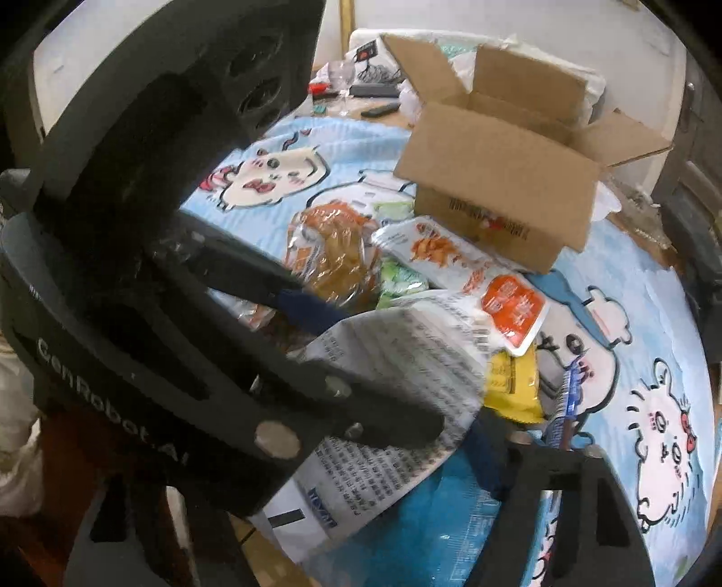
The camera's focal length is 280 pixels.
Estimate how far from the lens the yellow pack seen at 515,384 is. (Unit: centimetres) 13.3 centimetres
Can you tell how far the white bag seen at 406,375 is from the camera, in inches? 3.9 inches
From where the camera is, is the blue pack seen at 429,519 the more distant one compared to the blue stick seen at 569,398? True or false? false
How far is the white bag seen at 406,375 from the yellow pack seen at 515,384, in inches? 3.1 inches
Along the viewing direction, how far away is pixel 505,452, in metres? 0.068 metres
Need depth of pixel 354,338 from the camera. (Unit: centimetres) 11.5 centimetres
